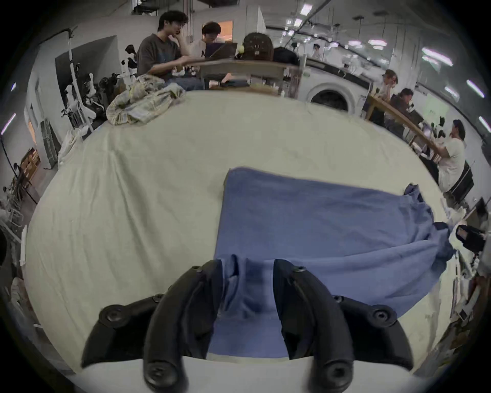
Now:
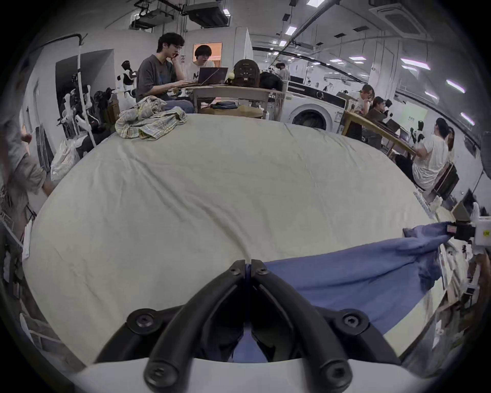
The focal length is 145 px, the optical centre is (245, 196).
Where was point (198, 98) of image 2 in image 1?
[205, 76]
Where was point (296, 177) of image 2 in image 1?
[319, 177]
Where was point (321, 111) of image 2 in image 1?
[344, 91]
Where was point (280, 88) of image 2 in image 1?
[297, 63]
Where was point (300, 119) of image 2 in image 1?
[318, 100]
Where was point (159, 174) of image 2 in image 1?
[134, 171]
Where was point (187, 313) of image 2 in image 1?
on the gripper
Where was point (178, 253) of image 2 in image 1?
[142, 294]
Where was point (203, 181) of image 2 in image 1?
[184, 182]
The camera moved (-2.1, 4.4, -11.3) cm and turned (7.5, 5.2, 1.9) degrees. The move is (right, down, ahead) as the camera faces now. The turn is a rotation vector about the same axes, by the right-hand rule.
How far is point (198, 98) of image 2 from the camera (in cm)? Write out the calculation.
Same point in image 1: (205, 76)
Lens distortion: too large to triangulate
Depth by eye ≈ 129.6 cm
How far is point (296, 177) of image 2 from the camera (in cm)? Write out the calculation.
Same point in image 1: (319, 177)
Lens distortion: too large to triangulate
Depth by eye ≈ 37.5 cm
